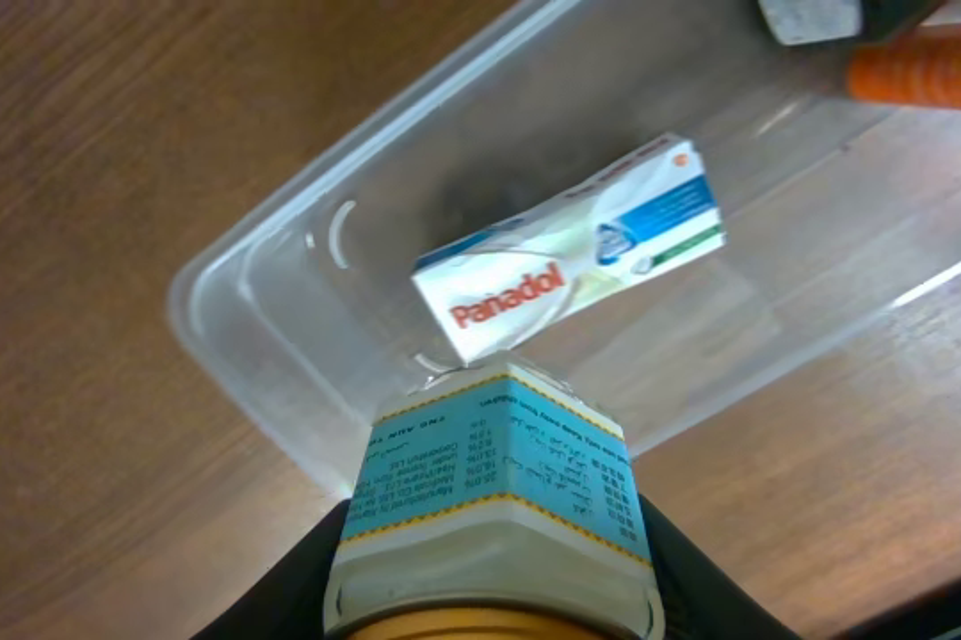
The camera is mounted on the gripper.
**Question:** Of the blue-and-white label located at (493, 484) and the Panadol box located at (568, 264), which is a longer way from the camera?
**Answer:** the Panadol box

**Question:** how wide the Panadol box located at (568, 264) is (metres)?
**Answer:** 0.046 m

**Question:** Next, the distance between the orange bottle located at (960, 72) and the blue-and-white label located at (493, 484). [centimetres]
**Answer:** 21.4 cm

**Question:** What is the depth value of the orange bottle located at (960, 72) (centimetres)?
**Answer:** 18.5 cm

